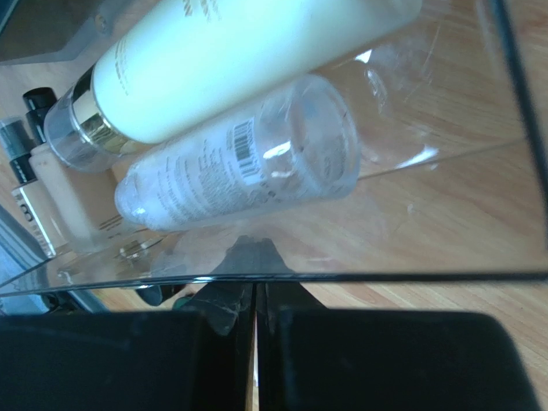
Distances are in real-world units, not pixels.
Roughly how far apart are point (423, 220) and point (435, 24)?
0.332ft

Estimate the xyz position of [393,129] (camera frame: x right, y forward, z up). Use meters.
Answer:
(0.065, 0.206, 0.041)

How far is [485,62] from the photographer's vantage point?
0.568ft

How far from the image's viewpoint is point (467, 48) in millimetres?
175

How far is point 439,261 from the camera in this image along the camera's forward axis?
21.7 centimetres

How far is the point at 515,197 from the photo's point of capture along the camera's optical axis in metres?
0.185

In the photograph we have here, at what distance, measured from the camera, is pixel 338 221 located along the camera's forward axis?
0.799 feet

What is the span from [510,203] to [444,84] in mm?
67

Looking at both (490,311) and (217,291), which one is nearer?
(217,291)

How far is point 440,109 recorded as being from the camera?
7.48 inches

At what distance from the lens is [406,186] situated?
0.213 m

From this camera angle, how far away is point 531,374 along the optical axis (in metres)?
0.210

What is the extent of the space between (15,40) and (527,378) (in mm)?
349

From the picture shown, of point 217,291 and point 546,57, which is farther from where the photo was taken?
point 546,57

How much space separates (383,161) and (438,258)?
2.51 inches

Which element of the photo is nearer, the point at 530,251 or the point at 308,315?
the point at 308,315

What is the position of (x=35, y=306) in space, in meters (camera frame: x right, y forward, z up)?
(-0.433, 0.656, -0.184)
